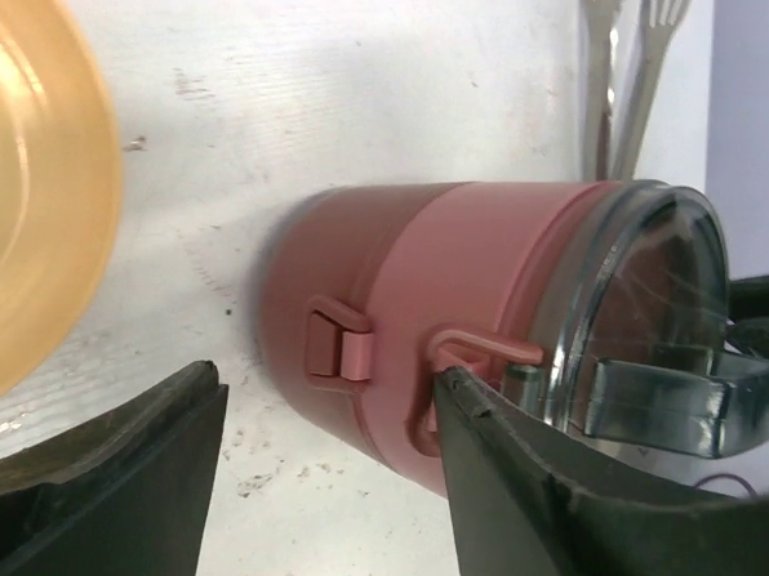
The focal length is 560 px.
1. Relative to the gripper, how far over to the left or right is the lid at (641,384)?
9.1 cm to the right
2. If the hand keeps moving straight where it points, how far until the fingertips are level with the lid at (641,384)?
Approximately 0.6 cm
